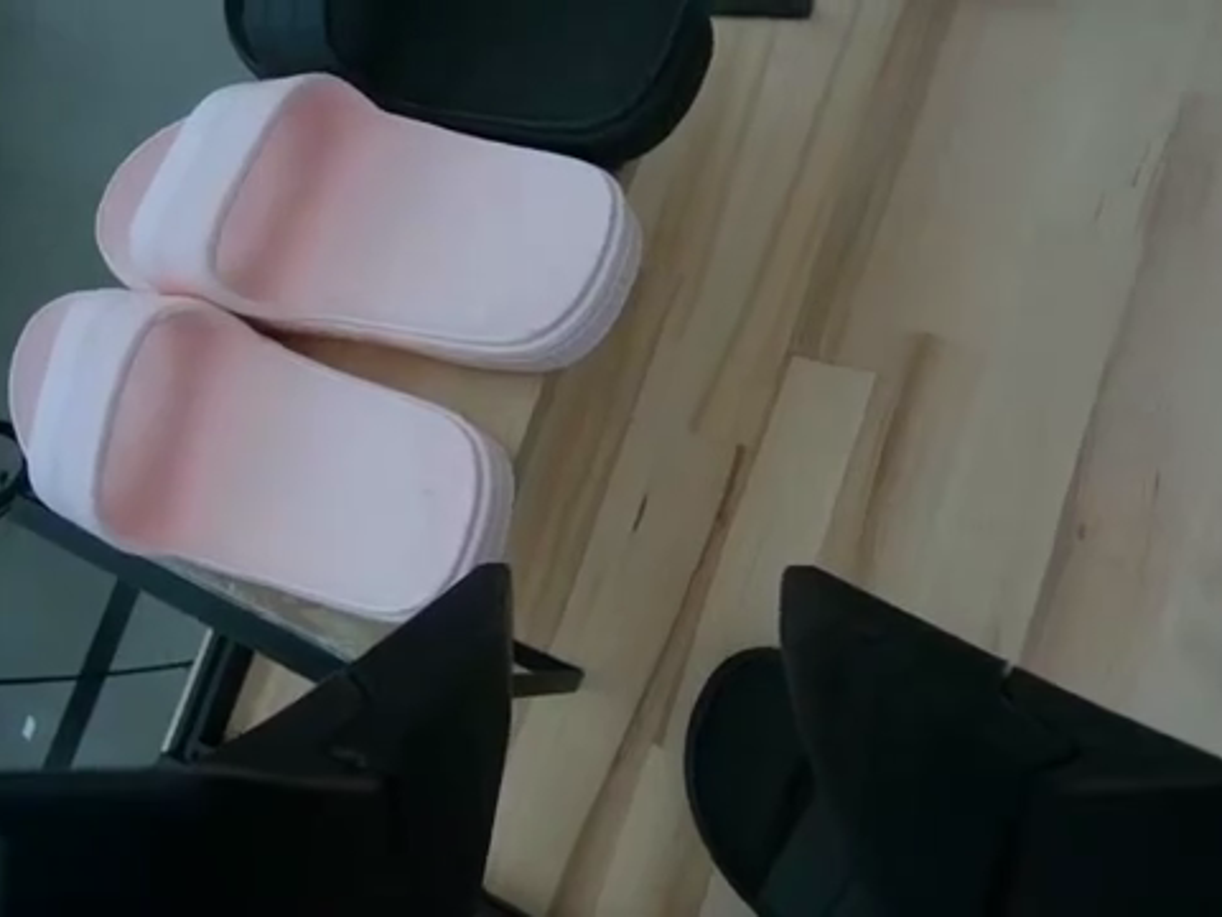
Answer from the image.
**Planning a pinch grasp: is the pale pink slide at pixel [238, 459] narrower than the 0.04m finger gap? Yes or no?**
no

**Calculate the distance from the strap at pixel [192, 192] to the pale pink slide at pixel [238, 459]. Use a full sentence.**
The distance of the strap at pixel [192, 192] from the pale pink slide at pixel [238, 459] is about 0.098m.

